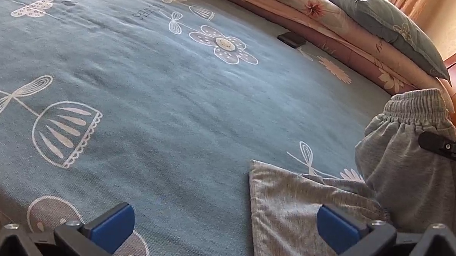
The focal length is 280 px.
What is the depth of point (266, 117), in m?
0.49
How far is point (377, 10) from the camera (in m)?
0.90
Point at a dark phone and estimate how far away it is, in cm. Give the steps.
Pixel: (291, 39)
Endpoints: (281, 34), (303, 45)
Span in pixels = sqrt((303 - 281)**2 + (45 - 34)**2) = 25 px
Real span ~ 8.6 cm
Depth = focal length * real span / span in pixels = 280 * 8.6 / 25 = 96.3 cm
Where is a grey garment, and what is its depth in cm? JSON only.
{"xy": [415, 183], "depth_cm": 25.1}
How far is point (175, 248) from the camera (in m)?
0.26
